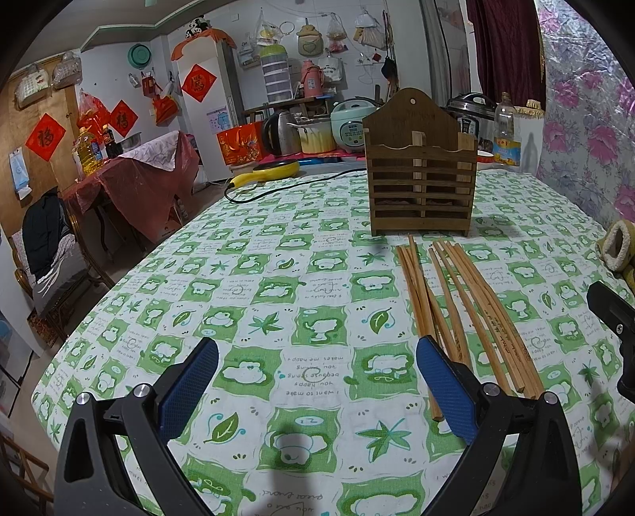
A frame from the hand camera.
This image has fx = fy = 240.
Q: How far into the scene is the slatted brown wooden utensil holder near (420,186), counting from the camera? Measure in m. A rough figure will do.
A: About 0.27 m
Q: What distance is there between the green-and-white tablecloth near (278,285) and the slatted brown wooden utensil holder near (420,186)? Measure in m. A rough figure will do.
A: About 0.21 m
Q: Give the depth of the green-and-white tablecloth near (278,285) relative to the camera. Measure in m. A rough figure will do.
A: About 0.24 m
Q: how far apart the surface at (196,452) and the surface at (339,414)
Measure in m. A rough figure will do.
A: About 0.10 m
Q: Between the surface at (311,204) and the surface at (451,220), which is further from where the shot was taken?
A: The surface at (311,204)
